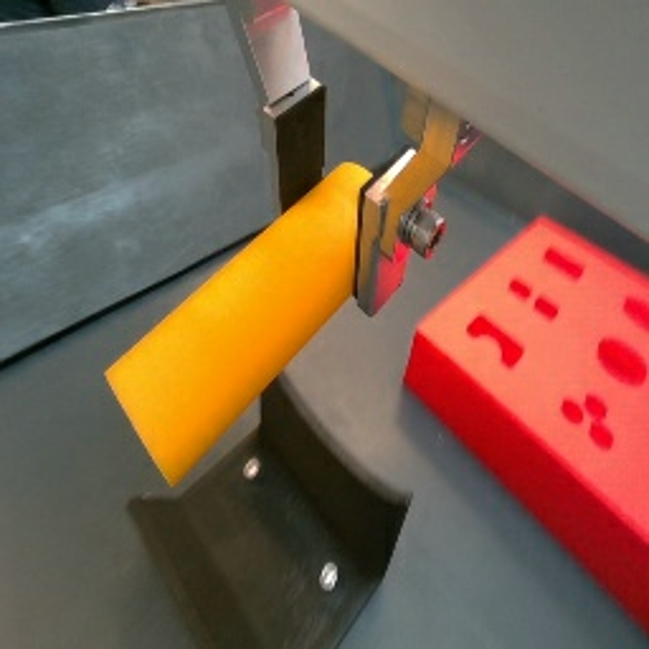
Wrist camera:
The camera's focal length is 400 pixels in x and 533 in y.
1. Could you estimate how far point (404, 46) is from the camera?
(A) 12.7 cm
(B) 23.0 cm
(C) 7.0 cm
(C) 7.0 cm
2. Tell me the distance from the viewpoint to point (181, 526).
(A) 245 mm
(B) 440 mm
(A) 245 mm
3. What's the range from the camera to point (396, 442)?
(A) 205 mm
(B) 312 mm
(B) 312 mm
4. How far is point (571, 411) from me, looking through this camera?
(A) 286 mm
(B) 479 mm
(A) 286 mm
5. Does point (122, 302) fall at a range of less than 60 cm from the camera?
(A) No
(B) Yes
(B) Yes
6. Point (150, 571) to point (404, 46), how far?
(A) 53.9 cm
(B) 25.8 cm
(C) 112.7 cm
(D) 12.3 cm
(B) 25.8 cm
